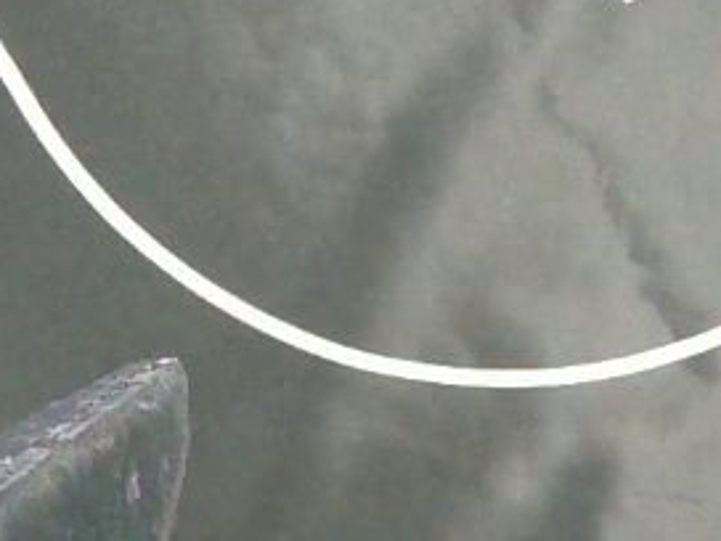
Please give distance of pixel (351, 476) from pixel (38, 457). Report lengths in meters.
It's about 0.202 m.
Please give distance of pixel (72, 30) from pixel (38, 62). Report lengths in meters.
It's about 0.012 m.
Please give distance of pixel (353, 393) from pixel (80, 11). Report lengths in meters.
It's about 0.124 m.
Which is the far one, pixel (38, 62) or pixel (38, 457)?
Pixel (38, 62), it's more distant.
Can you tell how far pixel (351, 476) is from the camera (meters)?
Its depth is about 0.311 m.
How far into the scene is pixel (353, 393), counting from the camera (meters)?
Its depth is about 0.311 m.
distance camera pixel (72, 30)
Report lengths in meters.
That's 0.315 m.
